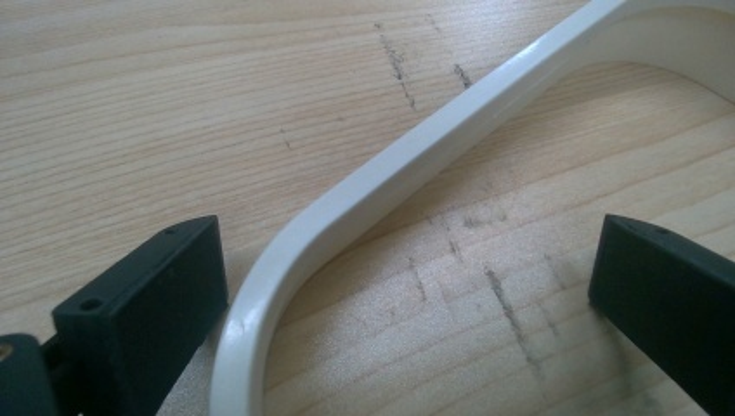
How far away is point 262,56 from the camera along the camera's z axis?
135mm

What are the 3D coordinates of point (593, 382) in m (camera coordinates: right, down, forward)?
(0.053, 0.041, 0.088)

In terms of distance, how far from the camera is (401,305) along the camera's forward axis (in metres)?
0.10

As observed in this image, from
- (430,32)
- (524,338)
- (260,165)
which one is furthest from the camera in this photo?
(430,32)

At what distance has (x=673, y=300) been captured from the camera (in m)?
0.07

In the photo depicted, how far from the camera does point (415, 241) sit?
104 mm

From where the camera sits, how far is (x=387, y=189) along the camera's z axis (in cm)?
8.8

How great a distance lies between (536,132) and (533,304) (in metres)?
0.06

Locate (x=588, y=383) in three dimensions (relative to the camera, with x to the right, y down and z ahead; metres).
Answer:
(0.052, 0.042, 0.088)

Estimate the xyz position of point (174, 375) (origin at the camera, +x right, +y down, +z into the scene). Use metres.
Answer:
(-0.035, 0.030, 0.067)

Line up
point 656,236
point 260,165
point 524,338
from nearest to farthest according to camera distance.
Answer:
point 656,236
point 524,338
point 260,165

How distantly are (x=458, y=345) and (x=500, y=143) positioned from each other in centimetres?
6.4

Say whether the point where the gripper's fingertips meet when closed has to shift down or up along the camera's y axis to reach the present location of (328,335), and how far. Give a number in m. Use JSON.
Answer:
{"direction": "down", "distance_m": 0.024}

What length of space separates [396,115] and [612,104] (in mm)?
73

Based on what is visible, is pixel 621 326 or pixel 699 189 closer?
pixel 621 326

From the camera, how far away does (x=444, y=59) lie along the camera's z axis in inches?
5.29

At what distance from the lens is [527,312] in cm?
9.5

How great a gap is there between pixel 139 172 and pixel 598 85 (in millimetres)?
154

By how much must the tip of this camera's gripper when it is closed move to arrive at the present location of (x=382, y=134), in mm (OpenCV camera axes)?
(-5, -31, 6)

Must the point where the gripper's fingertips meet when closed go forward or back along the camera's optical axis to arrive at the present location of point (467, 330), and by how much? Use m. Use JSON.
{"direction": "back", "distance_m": 0.020}

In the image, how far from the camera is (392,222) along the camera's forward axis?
106 mm

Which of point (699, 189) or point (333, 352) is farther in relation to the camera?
point (699, 189)

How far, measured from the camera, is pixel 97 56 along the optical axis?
135 mm

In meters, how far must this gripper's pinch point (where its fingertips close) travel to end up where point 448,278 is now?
0.02

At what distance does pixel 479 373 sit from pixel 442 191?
0.162ft

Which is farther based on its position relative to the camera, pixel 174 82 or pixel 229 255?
pixel 174 82
